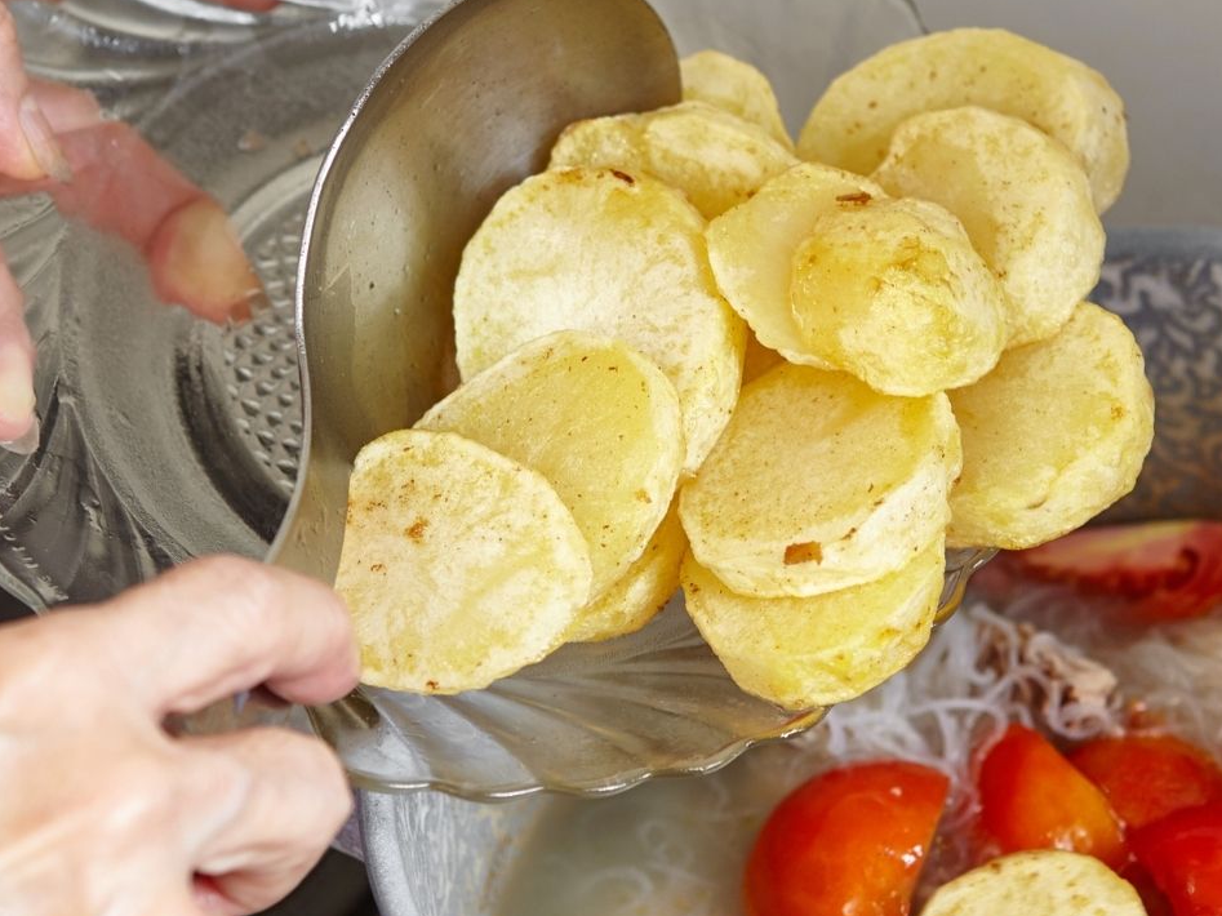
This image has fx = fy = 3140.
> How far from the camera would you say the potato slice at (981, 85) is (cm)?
57.0
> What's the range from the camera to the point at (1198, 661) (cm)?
64.0
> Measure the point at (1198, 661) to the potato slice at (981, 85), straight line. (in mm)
137
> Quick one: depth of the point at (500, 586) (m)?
0.500
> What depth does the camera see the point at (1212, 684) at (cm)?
63.4
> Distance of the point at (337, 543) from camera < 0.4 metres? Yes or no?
no
